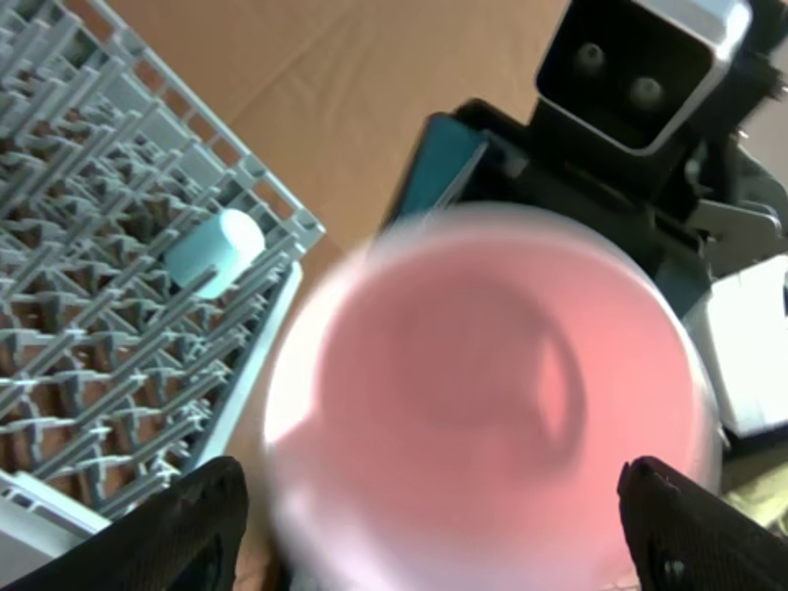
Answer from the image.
Could you tell me how long the light-blue cup at 224,243 is in the real world, in inches? No need to be exact.
Answer:
4 inches.
Planning a pinch grasp: is the light-blue cup at 224,243 narrower than the 1 inch finger gap? Answer yes or no.
Answer:
No.
